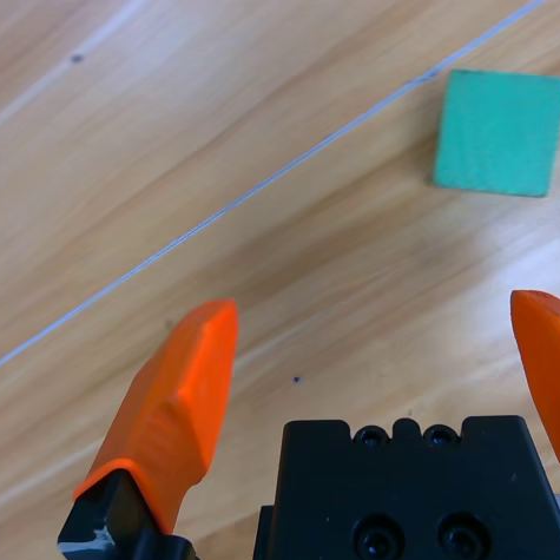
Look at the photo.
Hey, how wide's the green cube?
The breadth of the green cube is about 4.1 cm.
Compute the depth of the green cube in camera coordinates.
Along the camera's viewing axis, the green cube is 16.0 cm out.
